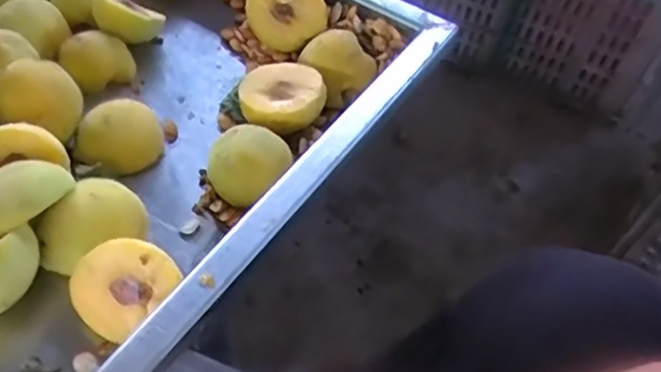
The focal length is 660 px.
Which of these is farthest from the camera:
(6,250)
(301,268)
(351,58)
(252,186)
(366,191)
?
(366,191)

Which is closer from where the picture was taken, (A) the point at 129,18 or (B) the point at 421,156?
(A) the point at 129,18

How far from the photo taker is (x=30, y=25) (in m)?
0.488

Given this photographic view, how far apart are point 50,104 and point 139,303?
0.494 ft

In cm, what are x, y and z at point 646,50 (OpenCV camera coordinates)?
(46.7, -20.2, 99.7)

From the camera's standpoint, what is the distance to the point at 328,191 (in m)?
0.949

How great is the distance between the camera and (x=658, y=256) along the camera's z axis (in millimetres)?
773

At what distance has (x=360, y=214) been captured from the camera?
0.932 metres

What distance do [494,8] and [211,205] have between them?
757 mm

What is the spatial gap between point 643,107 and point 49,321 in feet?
3.245

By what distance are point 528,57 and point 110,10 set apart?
73.0 cm

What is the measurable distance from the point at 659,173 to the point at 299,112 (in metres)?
0.674

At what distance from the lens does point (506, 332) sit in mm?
380

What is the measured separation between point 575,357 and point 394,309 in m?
0.464

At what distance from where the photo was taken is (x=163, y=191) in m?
0.446

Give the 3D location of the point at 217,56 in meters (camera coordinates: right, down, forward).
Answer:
(-0.094, -0.108, 0.538)

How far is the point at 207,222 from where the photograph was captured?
429 mm

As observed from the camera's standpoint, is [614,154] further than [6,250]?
Yes

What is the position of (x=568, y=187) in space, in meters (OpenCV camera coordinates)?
(0.342, 0.002, 0.966)

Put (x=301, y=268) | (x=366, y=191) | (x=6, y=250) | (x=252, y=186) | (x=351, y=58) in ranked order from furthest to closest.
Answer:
(x=366, y=191)
(x=301, y=268)
(x=351, y=58)
(x=252, y=186)
(x=6, y=250)

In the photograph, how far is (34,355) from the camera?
36.0 centimetres

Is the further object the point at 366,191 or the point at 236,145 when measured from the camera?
the point at 366,191

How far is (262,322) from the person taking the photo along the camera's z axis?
799mm
